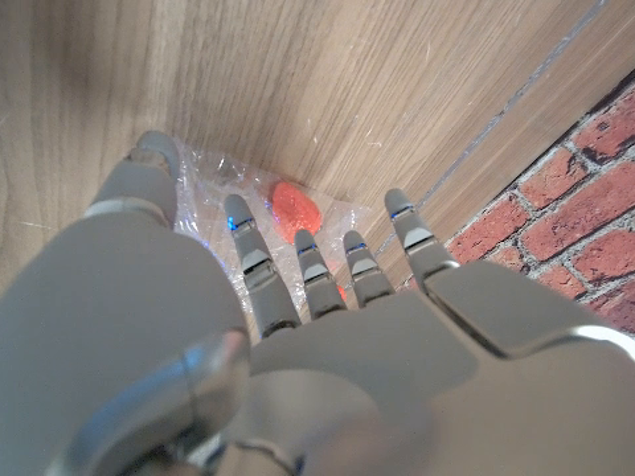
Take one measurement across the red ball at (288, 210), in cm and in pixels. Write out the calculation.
Physical size ≈ 3.6 cm
Edges: (273, 216), (314, 201)
Apparent size = √((314 - 273)² + (216 - 201)²) = 44 px
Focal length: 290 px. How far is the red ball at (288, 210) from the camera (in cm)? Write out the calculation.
Depth = focal length × physical size / apparent size = 290 × 3.6 / 44 = 23.7 cm
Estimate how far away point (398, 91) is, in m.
0.224
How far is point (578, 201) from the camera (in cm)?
48.1
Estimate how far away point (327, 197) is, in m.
0.286
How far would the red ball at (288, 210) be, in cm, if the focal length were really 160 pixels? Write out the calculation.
Depth = focal length × physical size / apparent size = 160 × 3.6 / 44 = 13.1 cm
